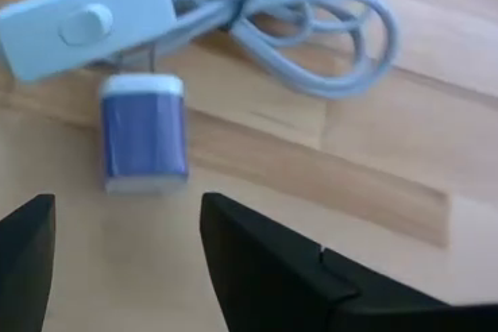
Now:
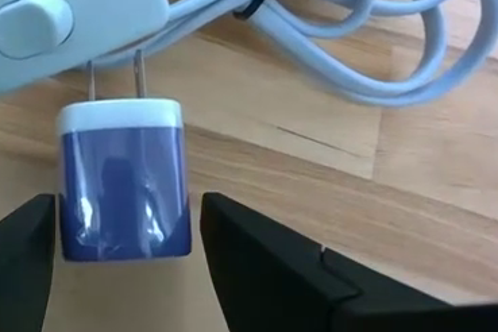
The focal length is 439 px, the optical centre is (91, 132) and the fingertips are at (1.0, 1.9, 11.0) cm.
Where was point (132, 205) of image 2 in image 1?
[149, 143]
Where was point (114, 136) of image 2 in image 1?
[137, 99]
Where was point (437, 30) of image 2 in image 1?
[359, 44]
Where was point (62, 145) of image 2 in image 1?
[101, 108]
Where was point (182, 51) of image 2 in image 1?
[183, 56]
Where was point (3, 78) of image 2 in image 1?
[66, 58]
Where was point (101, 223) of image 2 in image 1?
[130, 151]
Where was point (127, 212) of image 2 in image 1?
[146, 147]
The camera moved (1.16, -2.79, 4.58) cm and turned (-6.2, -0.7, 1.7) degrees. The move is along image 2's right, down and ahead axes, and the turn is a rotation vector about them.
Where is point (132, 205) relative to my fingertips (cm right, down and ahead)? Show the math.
Match in image 1: (149, 143)
Lens distortion: small
With the camera's turn undone = (149, 143) rotated by (6.2, 0.7, -1.7) degrees = (154, 94)
Disparity in y = 94 − 205 = -111 px
Pixels from centre = 94 − 132 = -38 px
Depth = (focal length × move down − pixels from centre × move ahead) / disparity = (439 × (-2.79) − (-38) × 4.58) / (-111) = (-1224.81 − (-174.04)) / (-111) = -1050.77 / (-111) = 9.5 cm
Right of the camera = (x − centre x) × depth / focal length = (132 − 91) × 9.5 / 439 = 0.9 cm
Down from the camera = (y − centre y) × depth / focal length = (205 − 132) × 9.5 / 439 = 1.6 cm
From the fingertips = (right, down, depth) − fingertips = (0.9, 1.6, 9.5) − (1.0, 1.9, 11.0) = (-0.1, -0.3, -1.5) cm
Between the fingers? yes
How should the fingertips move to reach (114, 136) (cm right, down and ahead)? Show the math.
Match in image 1: (137, 99)
Lens distortion: small
With the camera's turn undone = (137, 99) rotated by (6.2, 0.7, -1.7) degrees = (141, 49)
Disparity in y = 49 − 136 = -87 px
Pixels from centre = 49 − 132 = -83 px
Depth = (focal length × move down − pixels from centre × move ahead) / disparity = (439 × (-2.79) − (-83) × 4.58) / (-87) = (-1224.81 − (-380.14)) / (-87) = -844.67 / (-87) = 9.7 cm
Right of the camera = (x − centre x) × depth / focal length = (114 − 91) × 9.7 / 439 = 0.5 cm
Down from the camera = (y − centre y) × depth / focal length = (136 − 132) × 9.7 / 439 = 0.1 cm
From the fingertips = (right, down, depth) − fingertips = (0.5, 0.1, 9.7) − (1.0, 1.9, 11.0) = (-0.5, -1.8, -1.3) cm
Between the fingers? no
